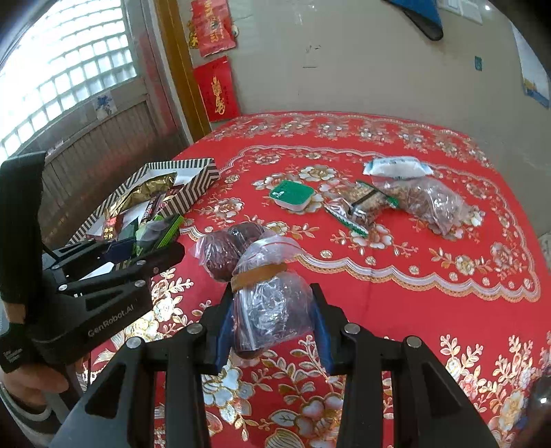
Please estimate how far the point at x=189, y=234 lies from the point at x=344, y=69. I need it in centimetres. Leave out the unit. 62.2
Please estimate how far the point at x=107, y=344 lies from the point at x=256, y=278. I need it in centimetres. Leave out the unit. 22.3
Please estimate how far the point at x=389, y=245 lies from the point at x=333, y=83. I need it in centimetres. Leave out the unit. 56.9
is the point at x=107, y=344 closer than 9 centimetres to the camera No
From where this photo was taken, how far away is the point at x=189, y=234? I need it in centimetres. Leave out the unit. 27.2
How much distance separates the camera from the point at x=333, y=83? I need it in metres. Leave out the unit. 0.517
